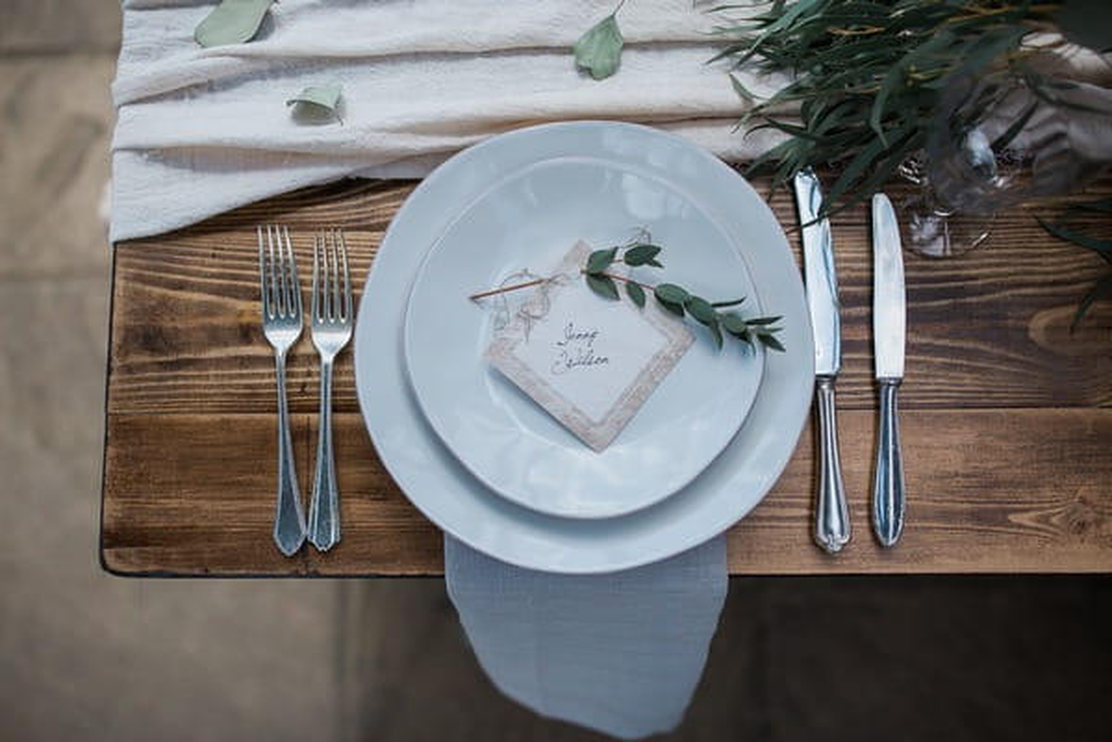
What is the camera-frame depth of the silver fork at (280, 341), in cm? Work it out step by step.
Opposite edges: (276, 226), (293, 556)
True size parallel to the image plane ≈ 24.2 cm
Size in pixels = √((293 − 276)² + (556 − 226)²) = 330 px
Focal length ≈ 870 px
Depth = focal length × true size ÷ size in pixels = 870 × 24.2 ÷ 330 = 63.8 cm
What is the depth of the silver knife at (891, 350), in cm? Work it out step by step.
Opposite edges: (889, 196), (891, 546)
True size parallel to the image plane ≈ 25.4 cm
Size in pixels = √((891 − 889)² + (546 − 196)²) = 350 px
Depth = focal length × true size ÷ size in pixels = 870 × 25.4 ÷ 350 = 63.1 cm
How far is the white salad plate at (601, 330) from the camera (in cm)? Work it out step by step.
Opposite edges: (583, 157), (583, 519)
True size parallel to the image plane ≈ 24.5 cm
Size in pixels = 519 − 157 = 362 px
Depth = focal length × true size ÷ size in pixels = 870 × 24.5 ÷ 362 = 58.9 cm
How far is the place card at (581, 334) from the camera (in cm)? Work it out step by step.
Opposite edges: (471, 297), (627, 425)
True size parallel to the image plane ≈ 13.7 cm
Size in pixels = √((627 − 471)² + (425 − 297)²) = 202 px
Depth = focal length × true size ÷ size in pixels = 870 × 13.7 ÷ 202 = 59.0 cm
